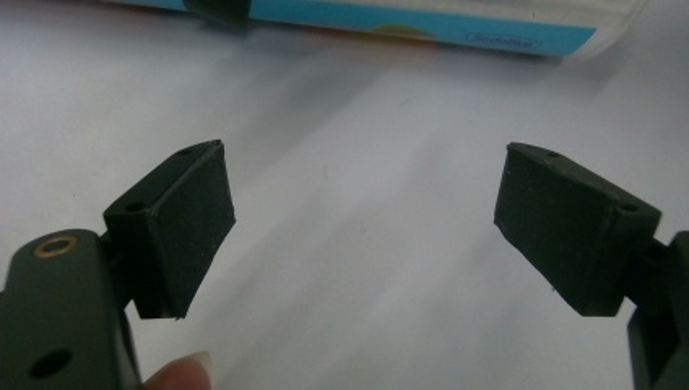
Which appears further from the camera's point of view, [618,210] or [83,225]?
[83,225]

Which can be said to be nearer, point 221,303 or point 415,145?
point 221,303

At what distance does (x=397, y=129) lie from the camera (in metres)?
0.150

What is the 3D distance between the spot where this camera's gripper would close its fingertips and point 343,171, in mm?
35

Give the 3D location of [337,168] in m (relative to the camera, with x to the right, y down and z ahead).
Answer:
(-0.003, -0.011, 0.142)

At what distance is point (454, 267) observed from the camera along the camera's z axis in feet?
0.423

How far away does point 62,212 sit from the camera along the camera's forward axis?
5.09 inches

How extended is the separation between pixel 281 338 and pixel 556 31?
151 millimetres

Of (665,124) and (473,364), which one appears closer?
(473,364)

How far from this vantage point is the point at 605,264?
72mm

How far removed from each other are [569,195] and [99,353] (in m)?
0.090

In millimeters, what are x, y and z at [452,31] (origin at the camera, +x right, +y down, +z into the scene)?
(43, -66, 141)

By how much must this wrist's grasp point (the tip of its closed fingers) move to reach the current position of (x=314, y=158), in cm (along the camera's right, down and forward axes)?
(-1.7, -1.0, 3.5)

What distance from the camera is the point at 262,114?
14.9cm

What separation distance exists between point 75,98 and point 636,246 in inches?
7.70

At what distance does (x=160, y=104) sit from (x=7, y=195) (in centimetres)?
6.4

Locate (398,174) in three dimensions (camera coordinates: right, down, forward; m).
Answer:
(0.022, -0.008, 0.142)

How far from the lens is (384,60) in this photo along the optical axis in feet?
0.536

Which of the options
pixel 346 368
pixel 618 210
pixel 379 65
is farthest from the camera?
pixel 379 65

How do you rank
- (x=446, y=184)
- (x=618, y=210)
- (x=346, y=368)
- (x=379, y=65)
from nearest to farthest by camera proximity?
(x=618, y=210) → (x=346, y=368) → (x=446, y=184) → (x=379, y=65)

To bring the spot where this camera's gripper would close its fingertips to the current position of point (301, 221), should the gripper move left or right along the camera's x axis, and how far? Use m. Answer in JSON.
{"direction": "left", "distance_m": 0.021}

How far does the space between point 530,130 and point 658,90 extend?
7.1 centimetres

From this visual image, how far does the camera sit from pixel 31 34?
15.9 centimetres

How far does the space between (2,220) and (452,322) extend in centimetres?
16.5

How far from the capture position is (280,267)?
12.6cm

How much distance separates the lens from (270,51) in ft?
0.532

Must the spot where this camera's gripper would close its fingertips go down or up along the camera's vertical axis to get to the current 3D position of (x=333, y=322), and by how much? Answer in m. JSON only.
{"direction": "down", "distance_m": 0.048}
